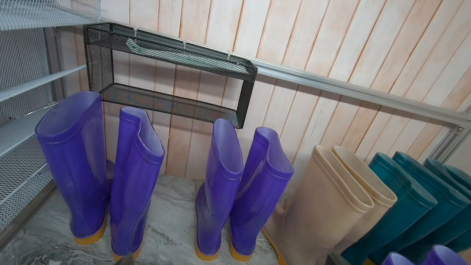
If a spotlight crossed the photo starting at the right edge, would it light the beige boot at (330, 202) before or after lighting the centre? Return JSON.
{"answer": "before"}
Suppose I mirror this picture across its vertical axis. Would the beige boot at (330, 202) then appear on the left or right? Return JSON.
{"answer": "left"}
